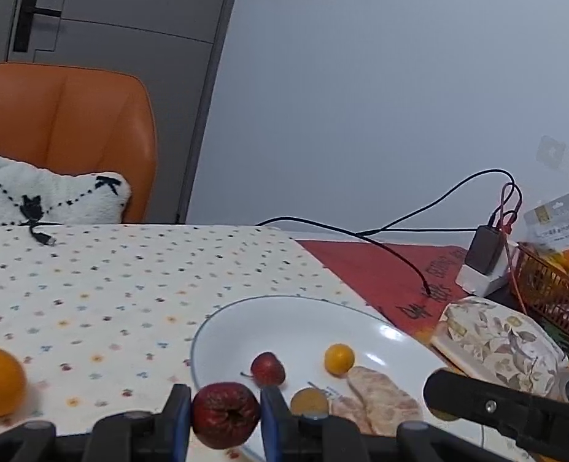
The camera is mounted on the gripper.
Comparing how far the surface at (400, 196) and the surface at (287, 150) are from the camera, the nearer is the surface at (400, 196).
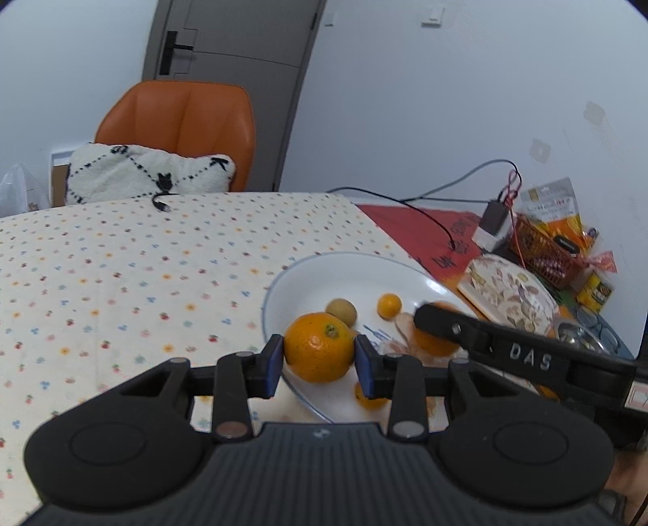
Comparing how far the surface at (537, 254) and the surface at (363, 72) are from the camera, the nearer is the surface at (537, 254).
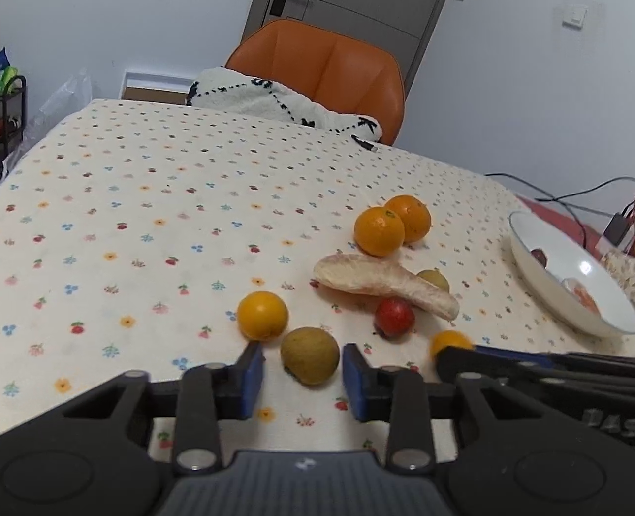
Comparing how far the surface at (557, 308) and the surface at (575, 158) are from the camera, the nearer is the surface at (557, 308).
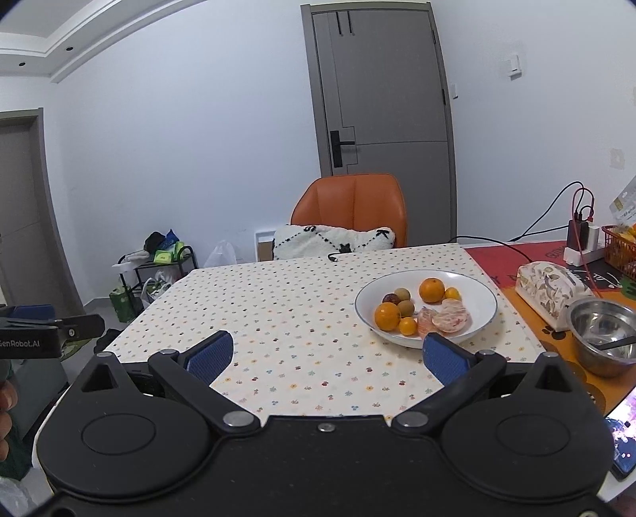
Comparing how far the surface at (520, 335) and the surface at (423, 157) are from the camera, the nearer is the surface at (520, 335).
